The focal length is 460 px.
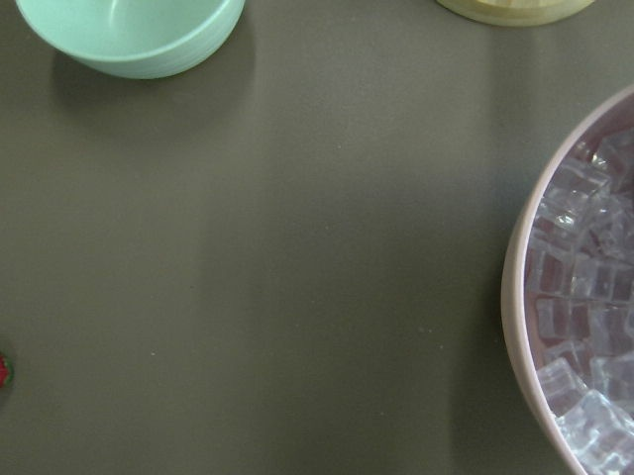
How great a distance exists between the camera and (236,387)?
260mm

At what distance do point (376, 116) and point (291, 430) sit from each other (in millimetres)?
192

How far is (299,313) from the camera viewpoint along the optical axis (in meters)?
0.265

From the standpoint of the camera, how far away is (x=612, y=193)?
0.709ft

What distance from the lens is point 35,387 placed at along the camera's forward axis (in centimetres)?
26.7

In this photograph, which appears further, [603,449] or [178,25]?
[178,25]

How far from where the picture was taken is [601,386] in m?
0.201

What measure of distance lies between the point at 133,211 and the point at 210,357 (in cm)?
10.2

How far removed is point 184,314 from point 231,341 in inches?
1.28

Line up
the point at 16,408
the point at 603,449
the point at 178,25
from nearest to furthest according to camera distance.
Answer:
1. the point at 603,449
2. the point at 16,408
3. the point at 178,25

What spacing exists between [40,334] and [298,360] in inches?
6.12

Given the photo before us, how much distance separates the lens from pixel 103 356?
268 mm

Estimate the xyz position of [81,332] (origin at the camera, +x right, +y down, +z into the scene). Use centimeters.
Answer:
(-14.0, 5.8, 27.1)

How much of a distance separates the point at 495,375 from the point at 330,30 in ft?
0.764

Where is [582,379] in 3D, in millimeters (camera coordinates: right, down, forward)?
(120, 65, 207)

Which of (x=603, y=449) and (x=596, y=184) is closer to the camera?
(x=603, y=449)

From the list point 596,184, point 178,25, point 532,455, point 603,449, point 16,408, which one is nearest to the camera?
point 603,449

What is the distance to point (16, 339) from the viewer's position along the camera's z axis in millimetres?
273

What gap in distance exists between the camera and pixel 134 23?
0.301 m

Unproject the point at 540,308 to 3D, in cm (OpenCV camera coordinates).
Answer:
(11.3, 3.7, 23.3)

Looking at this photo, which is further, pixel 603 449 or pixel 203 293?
pixel 203 293

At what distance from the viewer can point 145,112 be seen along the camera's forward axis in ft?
0.966

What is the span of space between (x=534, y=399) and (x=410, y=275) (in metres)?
0.113
